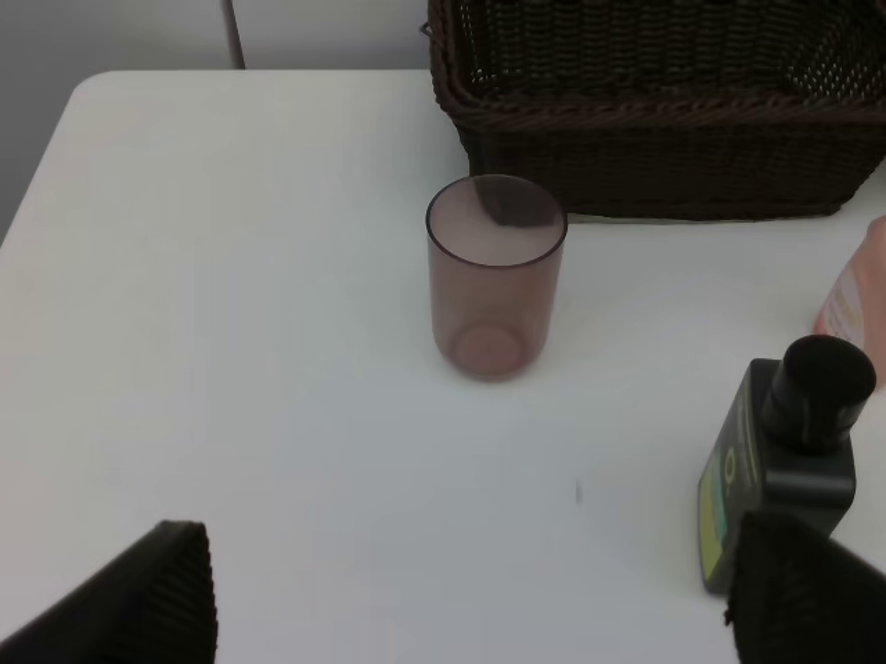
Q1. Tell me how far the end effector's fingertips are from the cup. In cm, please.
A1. Close to 27.8 centimetres.

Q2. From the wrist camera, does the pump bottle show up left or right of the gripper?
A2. For the pump bottle, it's right.

